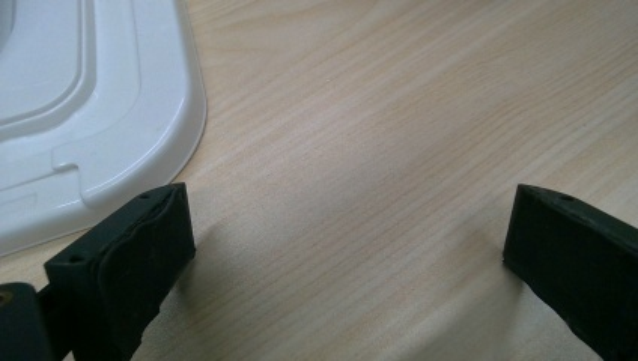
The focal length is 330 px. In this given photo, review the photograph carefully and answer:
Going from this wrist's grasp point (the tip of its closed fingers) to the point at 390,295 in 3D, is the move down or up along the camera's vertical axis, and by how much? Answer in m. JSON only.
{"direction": "down", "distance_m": 0.026}

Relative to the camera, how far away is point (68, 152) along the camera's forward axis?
0.099 m

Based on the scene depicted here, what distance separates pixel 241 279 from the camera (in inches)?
3.77

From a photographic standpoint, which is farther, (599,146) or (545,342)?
(599,146)

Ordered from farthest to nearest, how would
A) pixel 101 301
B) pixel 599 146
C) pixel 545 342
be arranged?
pixel 599 146
pixel 545 342
pixel 101 301

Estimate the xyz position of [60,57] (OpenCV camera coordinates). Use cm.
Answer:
(-9.4, -4.5, 11.8)

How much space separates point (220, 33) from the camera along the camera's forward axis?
139 mm

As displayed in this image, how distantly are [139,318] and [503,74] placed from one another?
145 millimetres

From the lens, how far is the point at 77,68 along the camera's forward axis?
11.6 centimetres

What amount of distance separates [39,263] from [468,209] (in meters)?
0.132

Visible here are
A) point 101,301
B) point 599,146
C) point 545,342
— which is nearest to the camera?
point 101,301

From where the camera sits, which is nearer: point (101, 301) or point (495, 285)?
point (101, 301)

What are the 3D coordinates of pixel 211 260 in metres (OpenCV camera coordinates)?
(-0.032, 0.024, 0.098)

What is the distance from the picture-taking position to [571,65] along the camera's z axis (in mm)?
131

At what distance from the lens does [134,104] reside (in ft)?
0.352

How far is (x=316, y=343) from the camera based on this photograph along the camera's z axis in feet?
0.290

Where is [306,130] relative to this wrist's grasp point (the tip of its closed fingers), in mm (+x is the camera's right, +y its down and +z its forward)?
(-14, -26, 4)

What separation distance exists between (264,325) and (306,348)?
1.3cm

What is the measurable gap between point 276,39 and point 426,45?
2.48 inches

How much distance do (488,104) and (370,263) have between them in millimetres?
77

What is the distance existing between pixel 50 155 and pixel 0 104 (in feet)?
0.102

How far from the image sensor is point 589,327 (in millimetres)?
64

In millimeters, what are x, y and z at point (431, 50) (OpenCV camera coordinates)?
(46, -54, 135)

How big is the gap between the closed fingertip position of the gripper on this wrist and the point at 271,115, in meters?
0.042

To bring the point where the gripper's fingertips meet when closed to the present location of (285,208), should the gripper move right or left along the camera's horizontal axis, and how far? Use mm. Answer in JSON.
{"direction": "left", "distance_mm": 20}

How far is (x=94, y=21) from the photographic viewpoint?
0.132m

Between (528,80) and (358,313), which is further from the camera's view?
(528,80)
